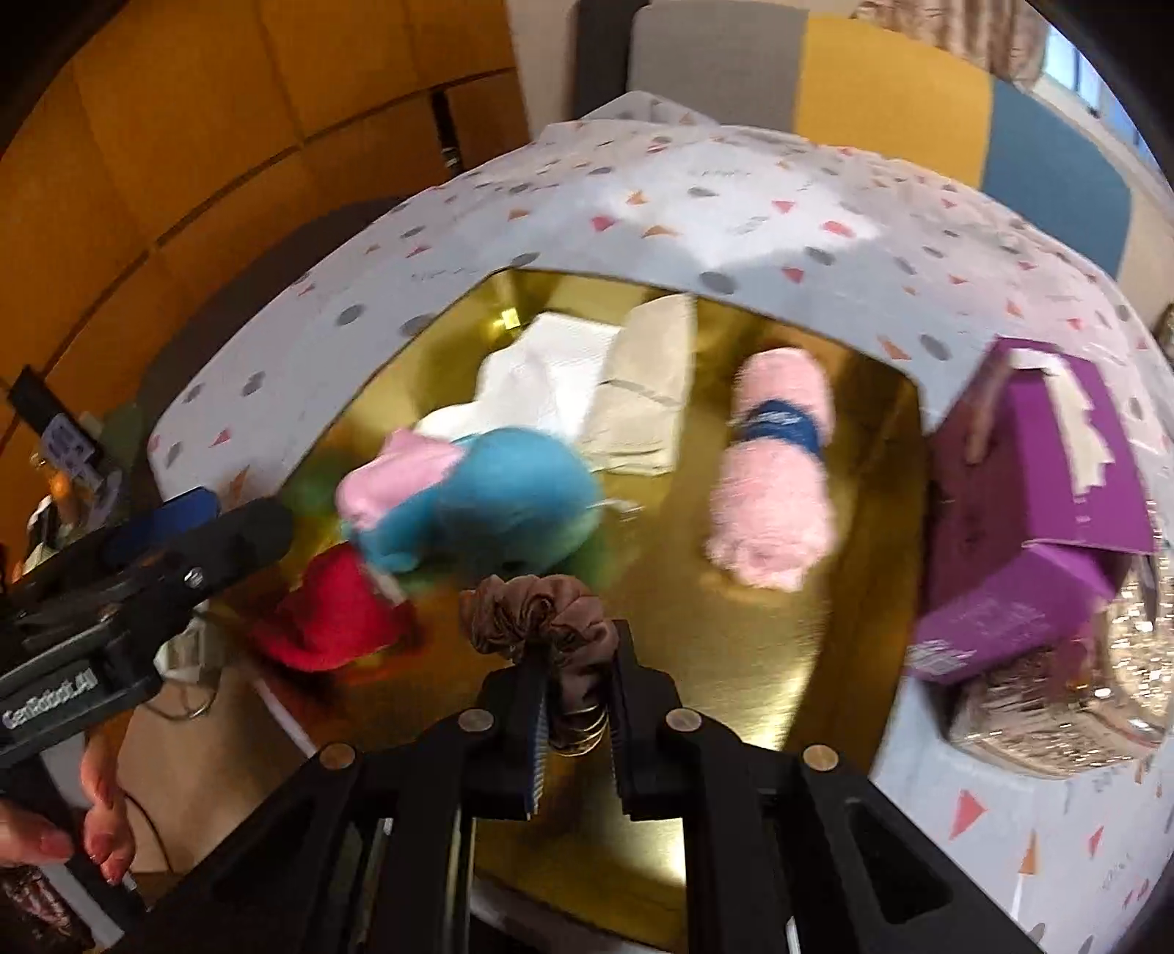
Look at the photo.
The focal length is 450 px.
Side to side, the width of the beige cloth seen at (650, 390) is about 4.8 centimetres.
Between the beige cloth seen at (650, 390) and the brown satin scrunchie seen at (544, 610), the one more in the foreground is the brown satin scrunchie.
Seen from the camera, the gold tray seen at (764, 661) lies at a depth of 17.6 centimetres.
